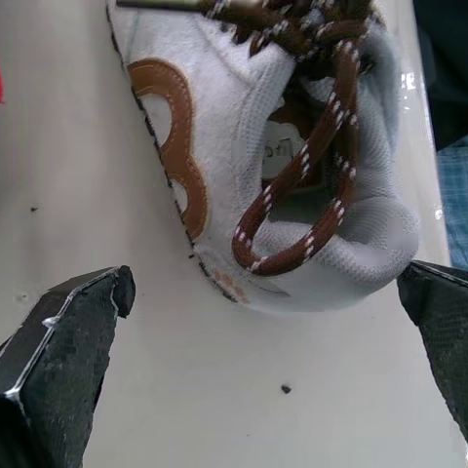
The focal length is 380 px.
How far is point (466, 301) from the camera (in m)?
0.076
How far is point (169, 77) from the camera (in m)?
0.110
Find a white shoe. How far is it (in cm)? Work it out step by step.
Position in the image: (218, 111)
Edge pixels: (252, 36), (287, 311)
Apparent size = sqrt((287 - 252)^2 + (311 - 36)^2) = 277 px
Real size: about 7.0 cm
Distance from the camera = focal length * real size / apparent size = 380 * 7.0 / 277 = 9.6 cm
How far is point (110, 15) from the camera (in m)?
0.128
